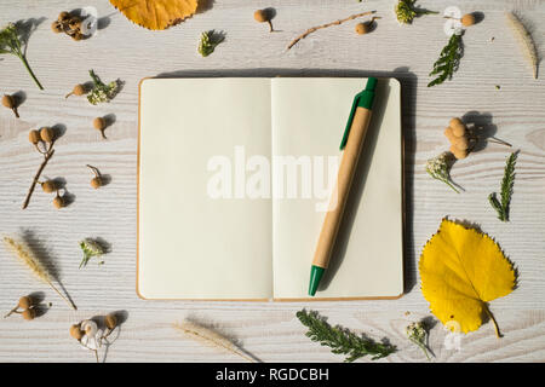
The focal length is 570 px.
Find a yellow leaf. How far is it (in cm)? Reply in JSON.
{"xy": [464, 276], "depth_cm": 36.5}
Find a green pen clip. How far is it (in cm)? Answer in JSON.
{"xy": [360, 103], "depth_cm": 35.8}
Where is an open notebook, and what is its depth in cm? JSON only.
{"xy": [263, 189], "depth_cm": 36.3}
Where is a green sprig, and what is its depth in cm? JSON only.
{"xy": [343, 339], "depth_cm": 36.5}
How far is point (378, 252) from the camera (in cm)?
36.3
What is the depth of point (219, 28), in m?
0.37
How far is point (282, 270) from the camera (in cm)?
36.2
